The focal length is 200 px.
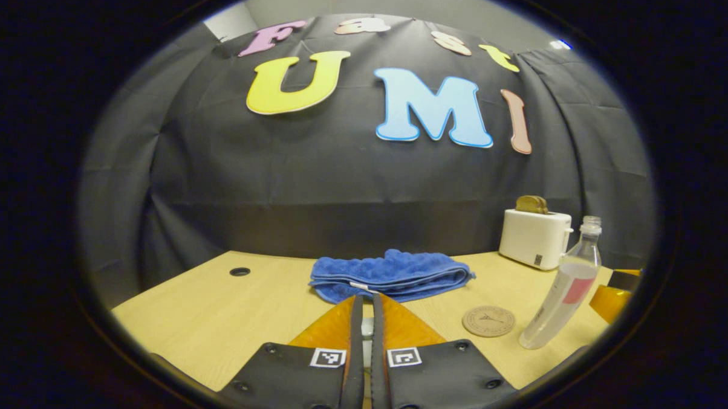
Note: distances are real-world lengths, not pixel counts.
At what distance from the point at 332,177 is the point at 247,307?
41.3 centimetres

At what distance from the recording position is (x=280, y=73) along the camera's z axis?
485mm

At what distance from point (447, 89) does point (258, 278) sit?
33.32 inches

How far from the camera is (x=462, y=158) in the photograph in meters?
0.51

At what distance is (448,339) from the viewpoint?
0.19 meters

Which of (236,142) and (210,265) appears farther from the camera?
(236,142)

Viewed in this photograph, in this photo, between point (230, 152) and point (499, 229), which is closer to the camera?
point (230, 152)

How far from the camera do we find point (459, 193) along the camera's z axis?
0.52 meters

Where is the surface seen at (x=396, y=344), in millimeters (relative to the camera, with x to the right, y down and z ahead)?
(15, 77, 69)

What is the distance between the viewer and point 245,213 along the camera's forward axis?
514 mm

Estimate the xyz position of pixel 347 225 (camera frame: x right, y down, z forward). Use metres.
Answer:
(-0.046, 0.065, 0.523)

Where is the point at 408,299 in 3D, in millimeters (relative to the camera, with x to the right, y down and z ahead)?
(84, 206, 320)

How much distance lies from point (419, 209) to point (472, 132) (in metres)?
0.33

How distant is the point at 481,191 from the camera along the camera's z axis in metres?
0.52

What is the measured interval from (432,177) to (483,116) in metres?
0.33

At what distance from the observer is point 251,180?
1.656 ft

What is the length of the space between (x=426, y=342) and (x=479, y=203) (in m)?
0.56

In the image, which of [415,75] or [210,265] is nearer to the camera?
[210,265]

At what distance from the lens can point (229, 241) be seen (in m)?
0.53

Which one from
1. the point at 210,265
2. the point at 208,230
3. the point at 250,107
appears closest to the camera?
the point at 210,265

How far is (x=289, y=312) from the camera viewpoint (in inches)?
10.64

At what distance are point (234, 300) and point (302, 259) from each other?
0.28 meters

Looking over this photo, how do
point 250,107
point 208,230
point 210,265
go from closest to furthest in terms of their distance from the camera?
point 210,265 < point 250,107 < point 208,230
